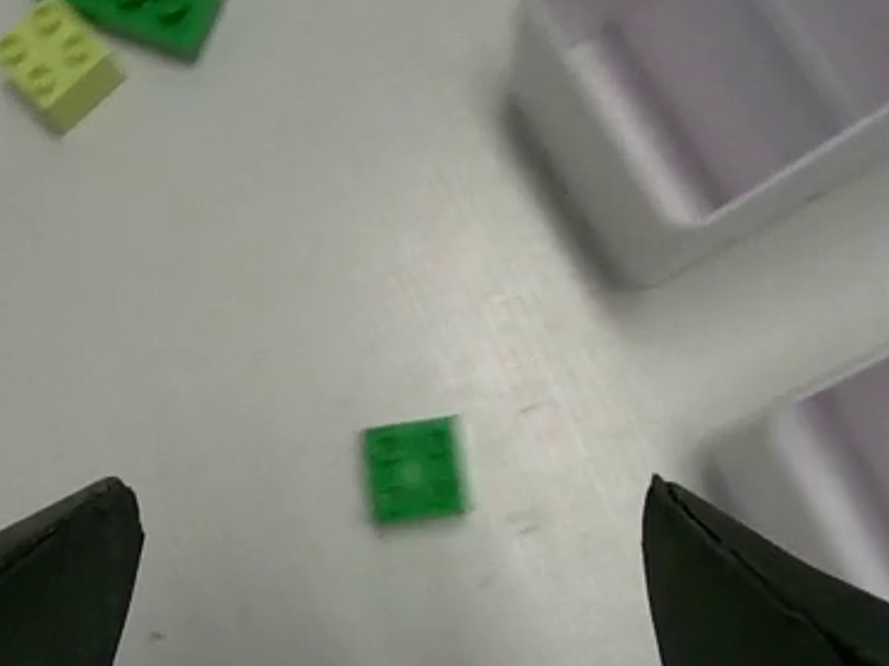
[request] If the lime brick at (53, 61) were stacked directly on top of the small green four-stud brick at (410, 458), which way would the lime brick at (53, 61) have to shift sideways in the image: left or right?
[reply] right
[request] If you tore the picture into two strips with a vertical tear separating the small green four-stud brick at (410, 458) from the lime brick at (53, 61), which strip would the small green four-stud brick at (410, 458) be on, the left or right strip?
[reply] right
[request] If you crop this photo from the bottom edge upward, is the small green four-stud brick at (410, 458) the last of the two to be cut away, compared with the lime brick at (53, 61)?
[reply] no
